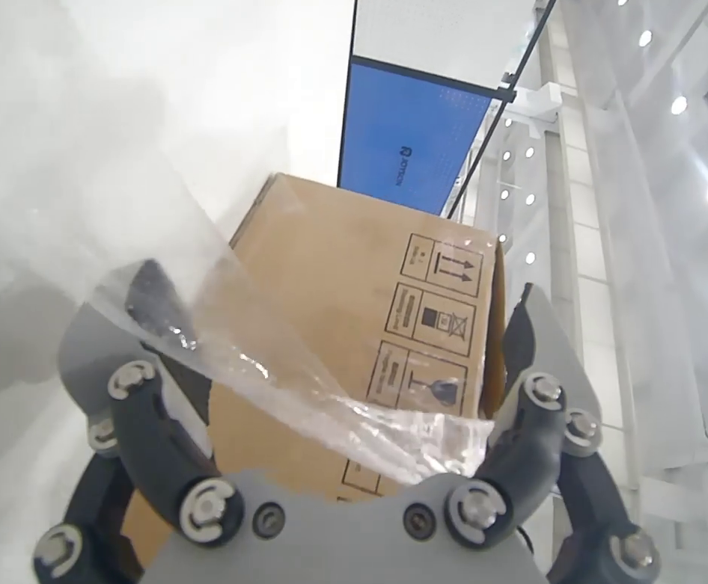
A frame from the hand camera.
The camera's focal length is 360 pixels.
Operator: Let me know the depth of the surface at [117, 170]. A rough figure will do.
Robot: about 0.11 meters
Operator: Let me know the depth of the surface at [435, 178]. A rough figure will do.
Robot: about 2.79 meters
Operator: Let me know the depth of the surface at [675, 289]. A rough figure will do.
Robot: about 5.91 meters
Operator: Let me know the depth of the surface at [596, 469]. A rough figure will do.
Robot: about 0.08 meters
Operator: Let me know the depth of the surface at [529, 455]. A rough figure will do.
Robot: about 0.07 meters
